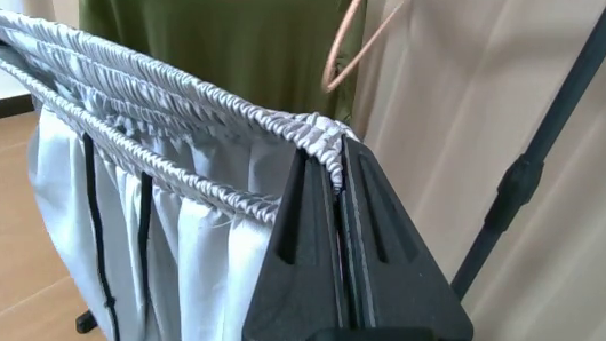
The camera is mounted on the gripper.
Is the spot at [436, 220] more remote from the camera than the spot at [556, 70]? Answer: Yes.
Please tell me the depth of the spot at [175, 29] as seen from the camera. Report lengths in cm. Tell me briefly. Answer: About 53.2cm from the camera.
distance camera the spot at [461, 23]
Report lengths in cm. Answer in a sentence. Answer: That's 58.6cm.
how far is it the spot at [52, 306] to the spot at [556, 70]
Report lengths in cm. Tell me briefly. Answer: Best guess: 127.2cm.
In this picture, how far from the camera is the spot at [545, 269], in cm? Answer in a sentence. Answer: The spot at [545, 269] sits about 69.1cm away.
Estimate the camera's range to the spot at [150, 44]. Report lengths in cm. Answer in a sentence. Answer: I'd say 54.0cm.
